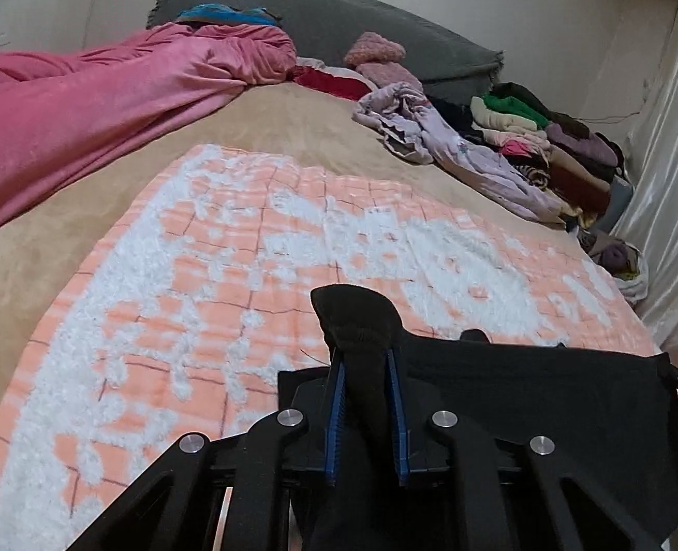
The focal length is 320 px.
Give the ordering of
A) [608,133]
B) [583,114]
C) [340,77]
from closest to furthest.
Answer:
[340,77] < [608,133] < [583,114]

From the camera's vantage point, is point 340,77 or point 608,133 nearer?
point 340,77

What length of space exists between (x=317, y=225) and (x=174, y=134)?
0.37 m

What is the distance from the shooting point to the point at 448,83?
156.1 cm

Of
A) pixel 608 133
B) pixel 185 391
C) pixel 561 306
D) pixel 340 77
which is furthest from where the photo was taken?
pixel 608 133

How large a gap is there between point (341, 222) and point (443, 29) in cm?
194.2

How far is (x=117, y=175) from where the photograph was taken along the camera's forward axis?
33.7cm

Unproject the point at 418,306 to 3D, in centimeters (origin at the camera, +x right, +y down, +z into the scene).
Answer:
(7.5, 2.9, 29.4)

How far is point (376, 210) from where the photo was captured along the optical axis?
0.43 metres

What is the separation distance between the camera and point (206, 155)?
0.43m

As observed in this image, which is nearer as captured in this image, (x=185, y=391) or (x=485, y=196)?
(x=185, y=391)

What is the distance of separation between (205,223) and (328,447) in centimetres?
28.9

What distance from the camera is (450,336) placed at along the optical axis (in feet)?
0.90

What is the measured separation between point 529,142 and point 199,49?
60.03 inches

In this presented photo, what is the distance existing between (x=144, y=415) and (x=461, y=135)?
167.5cm

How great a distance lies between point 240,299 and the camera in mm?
241

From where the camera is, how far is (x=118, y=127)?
1.168ft

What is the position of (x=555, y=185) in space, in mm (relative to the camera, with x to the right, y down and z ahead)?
(1177, -507, 1406)

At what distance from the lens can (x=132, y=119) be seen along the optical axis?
38.0 cm

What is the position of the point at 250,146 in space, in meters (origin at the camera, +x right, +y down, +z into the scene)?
(-0.158, -0.225, 0.513)

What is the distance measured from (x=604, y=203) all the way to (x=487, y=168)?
1271 mm

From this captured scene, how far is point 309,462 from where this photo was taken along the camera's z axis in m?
0.06

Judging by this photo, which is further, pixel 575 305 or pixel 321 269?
pixel 575 305
